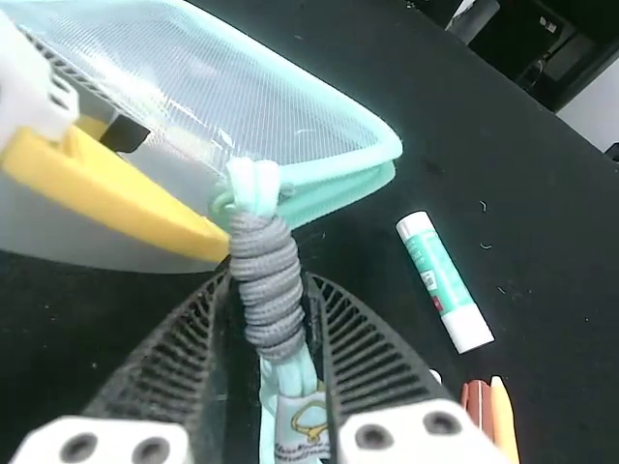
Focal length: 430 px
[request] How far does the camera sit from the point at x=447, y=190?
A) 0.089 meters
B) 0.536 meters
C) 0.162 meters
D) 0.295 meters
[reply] D) 0.295 meters
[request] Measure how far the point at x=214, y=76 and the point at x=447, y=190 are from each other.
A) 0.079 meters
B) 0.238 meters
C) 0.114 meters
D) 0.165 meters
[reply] D) 0.165 meters
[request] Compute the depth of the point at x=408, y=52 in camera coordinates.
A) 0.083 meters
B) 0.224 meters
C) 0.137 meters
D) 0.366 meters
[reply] D) 0.366 meters
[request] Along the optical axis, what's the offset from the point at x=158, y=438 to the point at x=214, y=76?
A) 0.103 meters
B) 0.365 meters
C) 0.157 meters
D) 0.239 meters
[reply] C) 0.157 meters
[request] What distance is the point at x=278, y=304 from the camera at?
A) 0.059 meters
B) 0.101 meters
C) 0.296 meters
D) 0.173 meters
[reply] B) 0.101 meters
